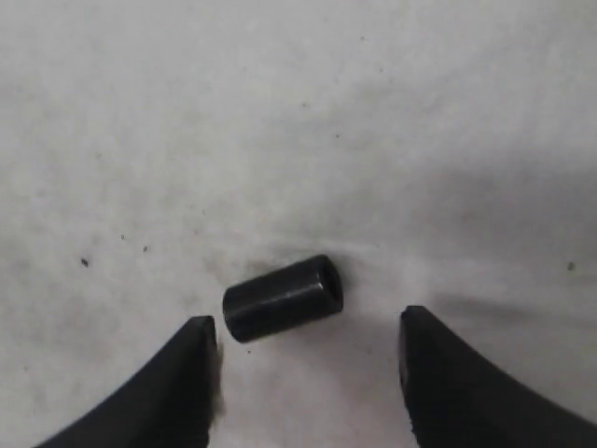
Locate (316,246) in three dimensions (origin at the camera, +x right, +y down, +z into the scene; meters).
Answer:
(0.004, 0.013, 0.139)

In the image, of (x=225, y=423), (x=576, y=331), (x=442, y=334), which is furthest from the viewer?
(x=225, y=423)

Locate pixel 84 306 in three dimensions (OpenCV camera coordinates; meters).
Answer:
(-0.082, 0.038, 0.172)

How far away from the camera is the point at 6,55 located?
0.516ft

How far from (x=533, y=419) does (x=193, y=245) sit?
112 millimetres

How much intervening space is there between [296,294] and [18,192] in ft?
0.37

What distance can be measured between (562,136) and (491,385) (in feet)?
0.23

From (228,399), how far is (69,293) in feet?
0.23

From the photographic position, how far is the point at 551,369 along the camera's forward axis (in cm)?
12.6

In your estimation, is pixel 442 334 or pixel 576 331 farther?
pixel 576 331

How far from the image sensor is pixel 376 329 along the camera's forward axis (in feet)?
0.46

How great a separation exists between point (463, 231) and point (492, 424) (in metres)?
0.07

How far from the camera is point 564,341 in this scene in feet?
0.41

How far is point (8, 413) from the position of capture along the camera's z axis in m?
0.20

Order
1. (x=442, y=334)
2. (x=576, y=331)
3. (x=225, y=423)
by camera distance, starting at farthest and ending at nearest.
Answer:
1. (x=225, y=423)
2. (x=576, y=331)
3. (x=442, y=334)

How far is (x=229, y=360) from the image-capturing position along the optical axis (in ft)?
0.52

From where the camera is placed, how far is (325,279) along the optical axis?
13.2 cm

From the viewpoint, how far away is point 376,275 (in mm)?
135

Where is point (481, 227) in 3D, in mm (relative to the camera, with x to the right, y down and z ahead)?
(48, 6, 125)

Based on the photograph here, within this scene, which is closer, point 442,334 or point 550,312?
point 442,334

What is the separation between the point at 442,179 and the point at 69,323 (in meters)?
0.15

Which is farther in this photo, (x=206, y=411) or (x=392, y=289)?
(x=392, y=289)

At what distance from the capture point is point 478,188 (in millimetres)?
124
